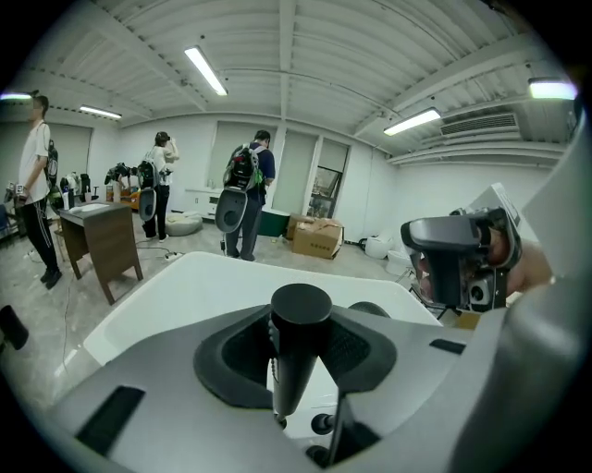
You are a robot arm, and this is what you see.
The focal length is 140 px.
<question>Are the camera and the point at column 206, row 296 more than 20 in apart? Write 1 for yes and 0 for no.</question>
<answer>1</answer>
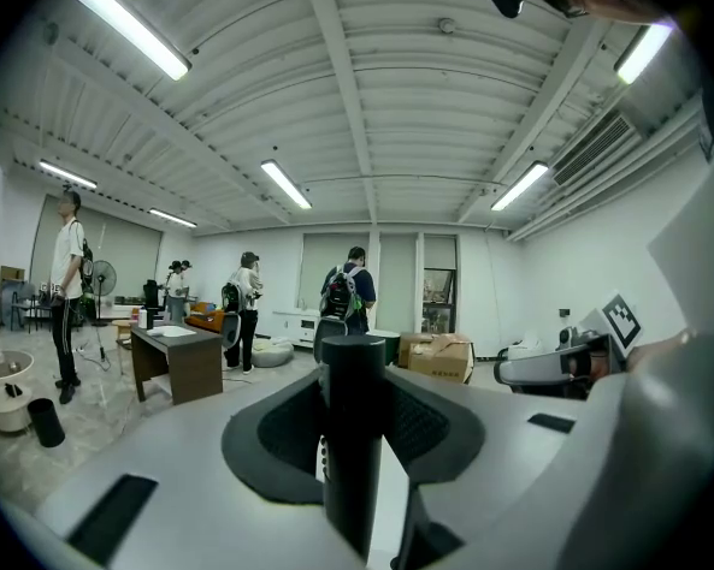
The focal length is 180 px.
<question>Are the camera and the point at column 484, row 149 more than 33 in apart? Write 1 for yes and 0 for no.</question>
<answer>1</answer>
